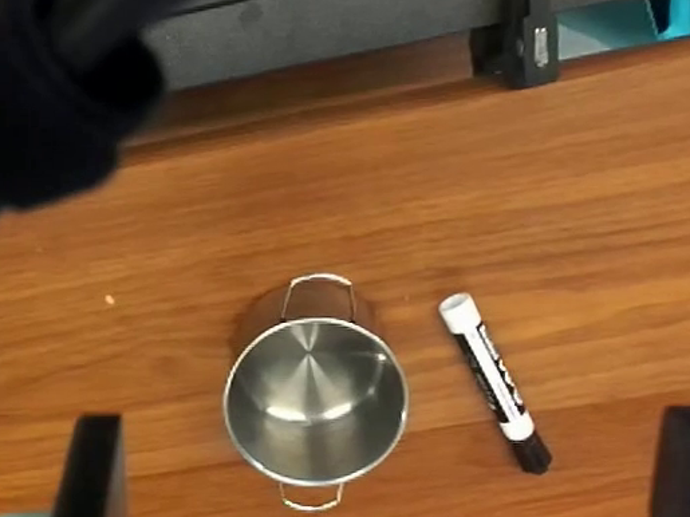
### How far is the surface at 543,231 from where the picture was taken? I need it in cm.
I'd say 56.9 cm.

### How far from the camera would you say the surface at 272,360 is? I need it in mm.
Approximately 576 mm.

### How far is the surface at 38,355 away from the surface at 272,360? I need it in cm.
Roughly 14.3 cm in a straight line.

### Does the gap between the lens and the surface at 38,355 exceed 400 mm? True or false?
True

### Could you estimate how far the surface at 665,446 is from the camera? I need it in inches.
Roughly 6.5 in.

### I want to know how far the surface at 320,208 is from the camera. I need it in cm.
Around 56.0 cm.

